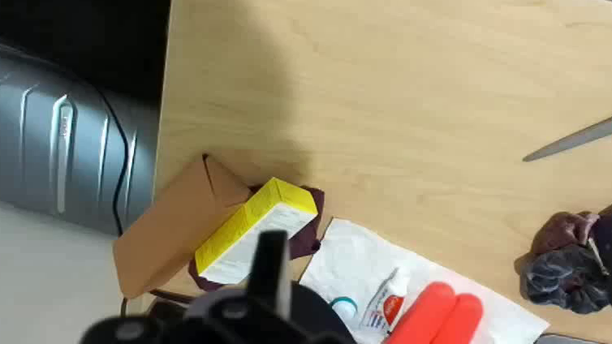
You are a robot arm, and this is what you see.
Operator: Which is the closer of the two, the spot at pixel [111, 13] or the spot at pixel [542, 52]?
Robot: spot at pixel [542, 52]
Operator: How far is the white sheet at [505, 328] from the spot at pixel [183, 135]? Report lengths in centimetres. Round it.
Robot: 41
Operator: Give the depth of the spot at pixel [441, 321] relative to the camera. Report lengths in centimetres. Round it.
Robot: 65
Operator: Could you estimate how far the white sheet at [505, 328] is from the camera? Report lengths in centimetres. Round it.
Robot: 66
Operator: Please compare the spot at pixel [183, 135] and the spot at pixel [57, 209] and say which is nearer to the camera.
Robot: spot at pixel [183, 135]
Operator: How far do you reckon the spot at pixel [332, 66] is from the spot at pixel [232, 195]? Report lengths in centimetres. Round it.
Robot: 16
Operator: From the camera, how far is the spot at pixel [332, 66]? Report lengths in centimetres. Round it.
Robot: 56
